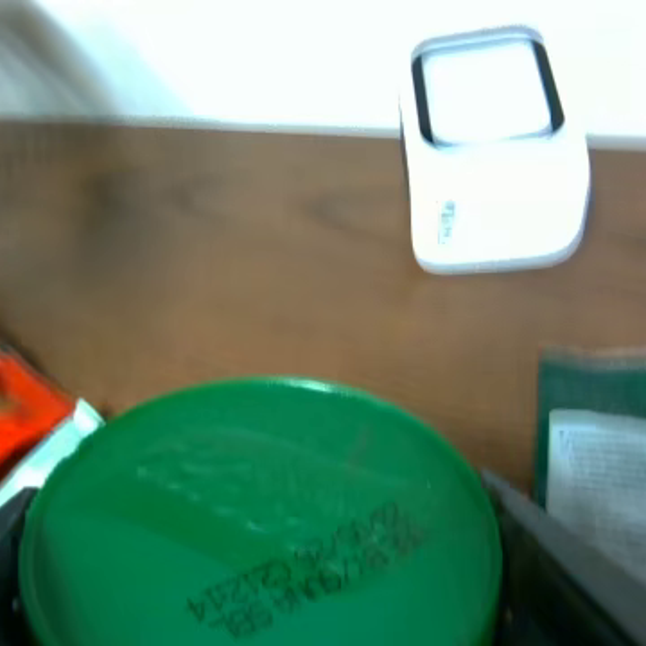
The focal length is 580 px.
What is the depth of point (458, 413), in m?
0.268
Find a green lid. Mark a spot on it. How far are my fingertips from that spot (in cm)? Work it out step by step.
Where the fingertips would meet: at (244, 534), depth ~ 9.5 cm
Green lid: at (264, 514), depth ~ 8.0 cm
Ahead = object depth - fingertip depth = 8.0 - 9.5 = -1.5 cm
Right of the fingertips ~ 0.3 cm
Down from the fingertips ~ -0.8 cm
Straight-line distance = sqrt(ahead**2 + right**2 + down**2) = sqrt((-1.5)**2 + 0.3**2 + (-0.8)**2) = 1.7 cm
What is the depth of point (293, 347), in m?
0.316
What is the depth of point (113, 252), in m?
0.409
